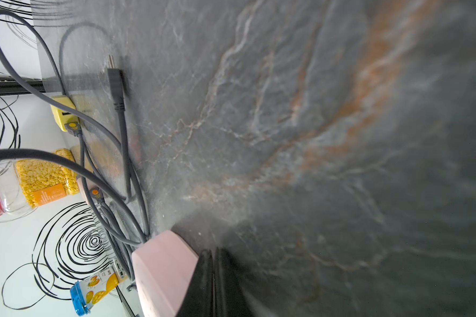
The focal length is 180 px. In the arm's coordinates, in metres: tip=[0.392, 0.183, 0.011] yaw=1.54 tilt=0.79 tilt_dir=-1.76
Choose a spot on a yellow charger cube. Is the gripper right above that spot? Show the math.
Yellow charger cube: at (63, 117)
Spot straight below the gripper: (217, 256)
Error right in the picture ≈ -0.310 m
Error up in the picture ≈ 0.036 m
Picture right, in the arm's axes = (cos(yaw), sin(yaw)) = (cos(1.54), sin(1.54)) = (0.031, 1.000)
Picture up, in the arm's axes = (-sin(yaw), cos(yaw)) = (-1.000, 0.031)
Move = error right * picture right + error up * picture up = -0.310 * (0.031, 1.000) + 0.036 * (-1.000, 0.031) = (-0.046, -0.309) m
New position = tip + move = (0.392, 0.183) + (-0.046, -0.309) = (0.346, -0.126) m
Length of the move = sqrt((-0.046)^2 + (-0.309)^2) = 0.312 m
Lined up (within 0.02 m)? 0.312 >= 0.02, so no
